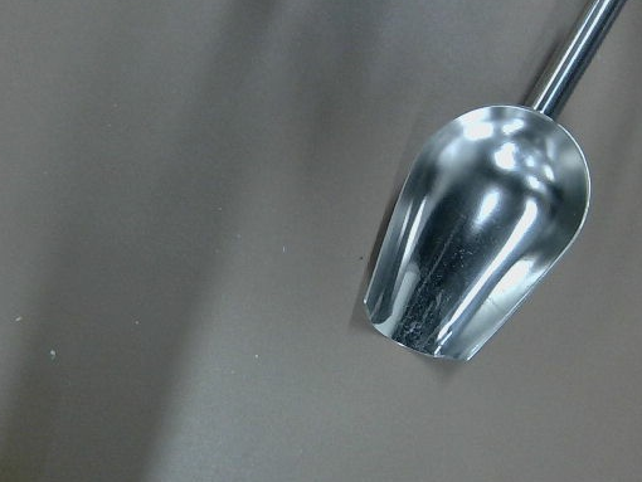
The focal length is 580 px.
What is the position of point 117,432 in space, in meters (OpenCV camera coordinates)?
(-0.116, 0.109, 0.333)

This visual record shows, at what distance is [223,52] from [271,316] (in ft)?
0.511

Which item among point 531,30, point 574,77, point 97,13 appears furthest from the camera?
point 531,30

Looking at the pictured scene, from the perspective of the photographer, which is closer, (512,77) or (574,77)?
(574,77)

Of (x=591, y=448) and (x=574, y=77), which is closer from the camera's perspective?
(x=574, y=77)

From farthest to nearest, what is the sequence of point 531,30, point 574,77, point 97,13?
point 531,30, point 97,13, point 574,77

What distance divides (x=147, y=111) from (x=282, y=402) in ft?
0.607

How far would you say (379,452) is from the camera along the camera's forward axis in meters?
0.346

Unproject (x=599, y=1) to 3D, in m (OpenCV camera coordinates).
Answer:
(0.146, -0.125, 0.301)

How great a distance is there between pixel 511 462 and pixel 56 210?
305 mm

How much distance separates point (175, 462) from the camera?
33.6 centimetres

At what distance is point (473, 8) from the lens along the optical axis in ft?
1.139

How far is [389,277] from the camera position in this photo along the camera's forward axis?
0.332 metres

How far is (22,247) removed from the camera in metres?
0.327

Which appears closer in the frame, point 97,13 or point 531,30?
point 97,13

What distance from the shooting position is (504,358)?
1.147ft

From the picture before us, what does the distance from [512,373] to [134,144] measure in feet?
0.854

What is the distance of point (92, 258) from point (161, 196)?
5.2cm

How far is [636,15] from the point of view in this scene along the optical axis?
35.5 centimetres

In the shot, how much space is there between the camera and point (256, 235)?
1.110ft

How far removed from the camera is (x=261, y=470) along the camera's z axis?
0.340 metres

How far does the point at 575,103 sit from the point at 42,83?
313 millimetres

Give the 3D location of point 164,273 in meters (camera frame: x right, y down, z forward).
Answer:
(-0.090, 0.019, 0.334)
